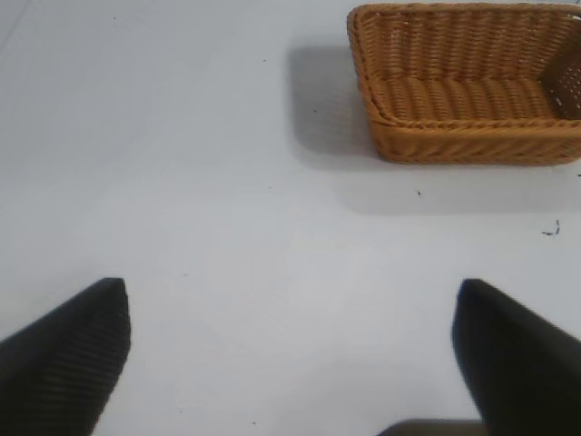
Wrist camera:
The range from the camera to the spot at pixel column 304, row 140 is 45.2 centimeters.
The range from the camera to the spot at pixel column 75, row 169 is 41.0 centimeters.
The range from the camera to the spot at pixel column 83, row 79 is 47.6 centimeters.
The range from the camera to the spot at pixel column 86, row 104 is 45.6 centimeters.
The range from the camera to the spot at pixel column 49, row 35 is 51.2 centimeters.
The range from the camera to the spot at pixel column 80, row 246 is 36.7 centimeters.
